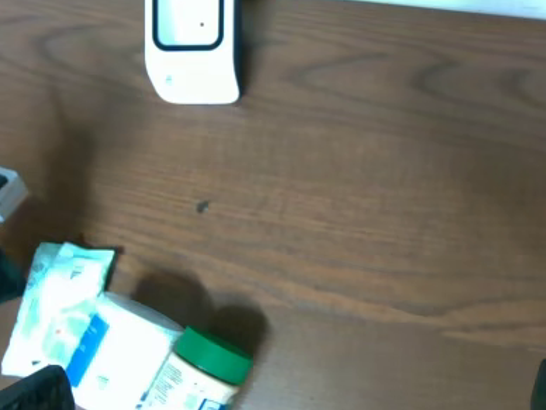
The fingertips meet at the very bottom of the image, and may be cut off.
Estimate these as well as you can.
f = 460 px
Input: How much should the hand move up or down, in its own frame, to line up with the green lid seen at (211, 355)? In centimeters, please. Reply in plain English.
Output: The TCP, moving up or down in the end effector's frame to center on the green lid seen at (211, 355), needs to go 17.4 cm down.
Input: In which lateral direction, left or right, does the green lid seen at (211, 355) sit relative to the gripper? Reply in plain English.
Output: To center on the green lid seen at (211, 355), the arm must translate left.
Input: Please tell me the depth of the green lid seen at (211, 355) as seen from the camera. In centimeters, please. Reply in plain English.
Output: The scene depth at the green lid seen at (211, 355) is 37.5 cm.
